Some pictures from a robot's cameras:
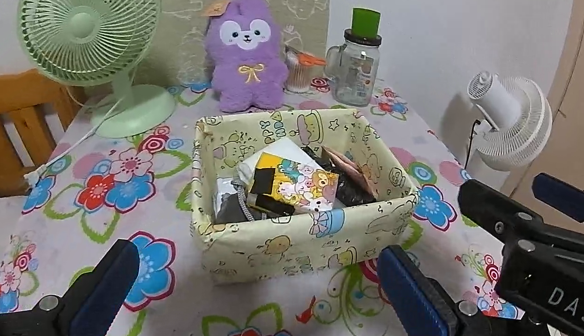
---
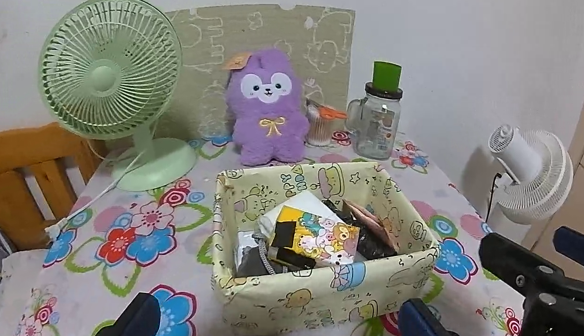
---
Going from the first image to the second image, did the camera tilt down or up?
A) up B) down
A

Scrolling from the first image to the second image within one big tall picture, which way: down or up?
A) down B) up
B

